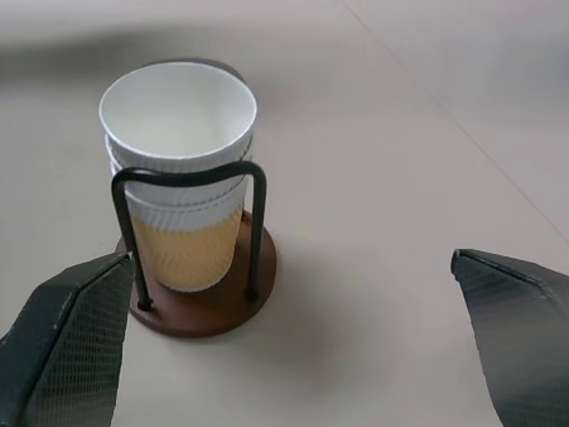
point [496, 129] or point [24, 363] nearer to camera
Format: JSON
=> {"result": "point [24, 363]"}
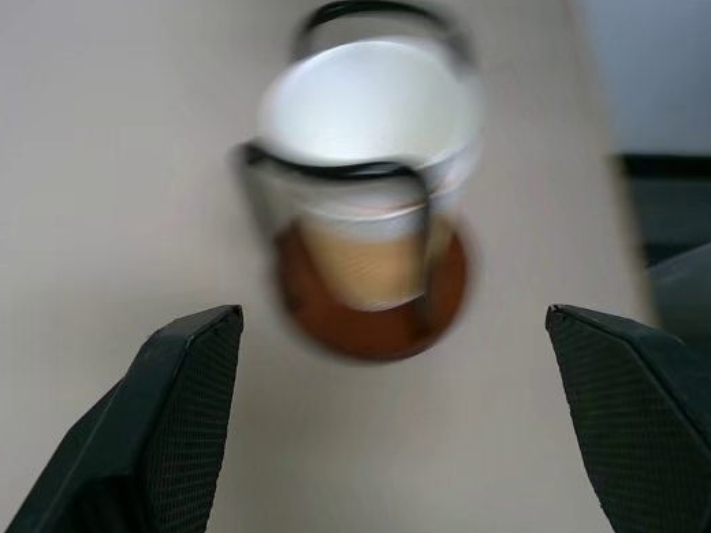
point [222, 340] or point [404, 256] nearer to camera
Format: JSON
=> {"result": "point [222, 340]"}
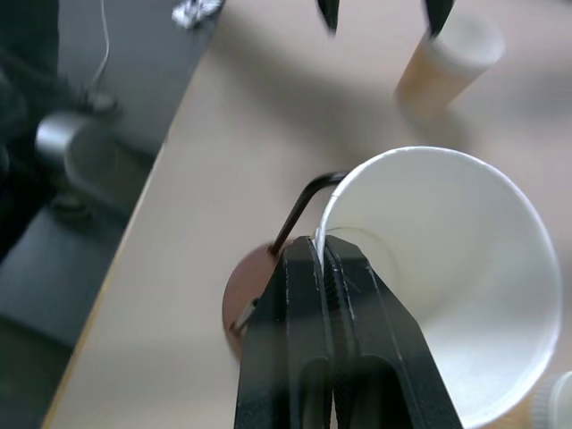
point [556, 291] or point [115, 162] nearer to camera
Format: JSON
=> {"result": "point [556, 291]"}
